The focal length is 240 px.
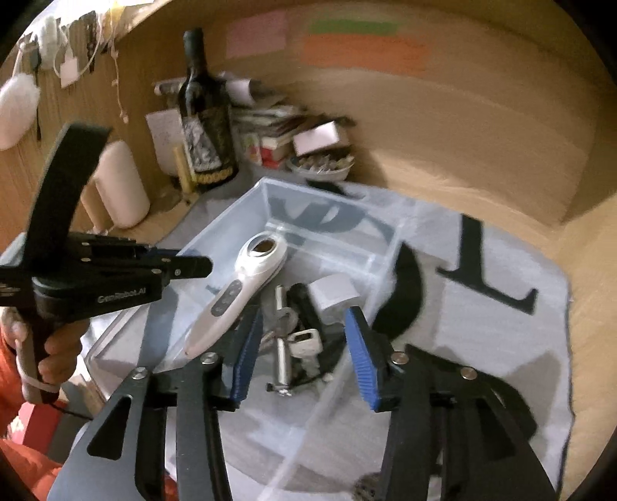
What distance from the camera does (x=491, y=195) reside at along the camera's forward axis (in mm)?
302

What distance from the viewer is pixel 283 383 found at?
0.165 meters

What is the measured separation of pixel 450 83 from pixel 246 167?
0.359 metres

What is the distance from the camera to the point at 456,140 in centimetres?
28.4

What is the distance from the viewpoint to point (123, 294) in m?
0.101

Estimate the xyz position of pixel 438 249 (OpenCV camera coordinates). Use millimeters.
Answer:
(180, -8, 278)

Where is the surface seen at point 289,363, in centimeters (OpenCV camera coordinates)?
(-1.0, 8.7, 17.9)

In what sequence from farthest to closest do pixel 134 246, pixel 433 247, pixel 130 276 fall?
1. pixel 433 247
2. pixel 134 246
3. pixel 130 276

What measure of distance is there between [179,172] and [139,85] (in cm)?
21.1

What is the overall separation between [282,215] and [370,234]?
109mm

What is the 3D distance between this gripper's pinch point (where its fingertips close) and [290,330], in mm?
66

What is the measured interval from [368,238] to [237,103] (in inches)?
11.48

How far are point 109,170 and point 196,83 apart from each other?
0.637 ft

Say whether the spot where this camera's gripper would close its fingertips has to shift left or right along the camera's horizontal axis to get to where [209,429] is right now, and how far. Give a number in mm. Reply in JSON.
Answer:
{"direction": "left", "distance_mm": 26}

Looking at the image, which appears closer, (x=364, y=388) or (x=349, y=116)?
(x=364, y=388)

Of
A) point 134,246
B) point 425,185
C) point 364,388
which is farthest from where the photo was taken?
point 425,185

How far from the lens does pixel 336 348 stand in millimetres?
188

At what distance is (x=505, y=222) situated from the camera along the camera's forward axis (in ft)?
1.015

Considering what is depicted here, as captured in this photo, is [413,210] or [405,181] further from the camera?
[405,181]

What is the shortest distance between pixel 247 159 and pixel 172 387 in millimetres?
383

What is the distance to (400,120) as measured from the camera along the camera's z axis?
314 mm

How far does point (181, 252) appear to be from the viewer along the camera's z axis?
7.40 inches

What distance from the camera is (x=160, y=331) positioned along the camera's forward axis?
8.28 inches

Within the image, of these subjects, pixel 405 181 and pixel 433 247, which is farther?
pixel 405 181

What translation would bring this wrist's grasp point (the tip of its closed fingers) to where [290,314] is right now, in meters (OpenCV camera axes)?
(-0.011, 0.012, 0.066)

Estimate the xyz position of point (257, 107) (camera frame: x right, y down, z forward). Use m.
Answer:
(-0.074, -0.244, 0.333)

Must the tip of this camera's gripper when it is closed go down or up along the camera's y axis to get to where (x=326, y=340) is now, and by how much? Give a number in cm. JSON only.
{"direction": "down", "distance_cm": 3.5}
